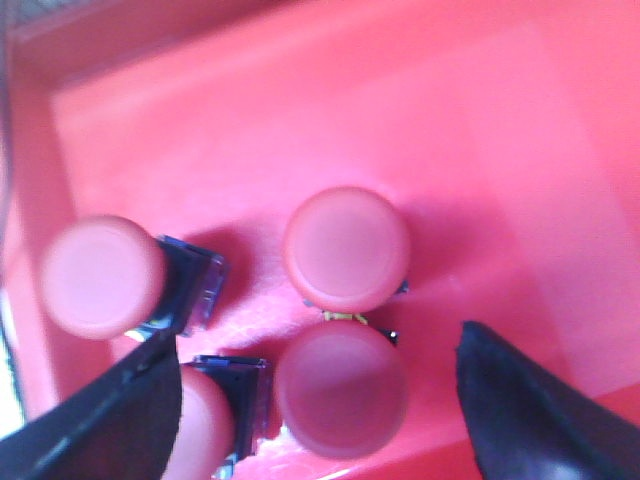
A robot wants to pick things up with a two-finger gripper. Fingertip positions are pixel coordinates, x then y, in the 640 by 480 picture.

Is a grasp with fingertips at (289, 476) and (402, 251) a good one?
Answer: No

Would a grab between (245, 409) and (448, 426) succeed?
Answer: Yes

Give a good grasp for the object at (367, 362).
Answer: [[265, 314], [430, 319]]

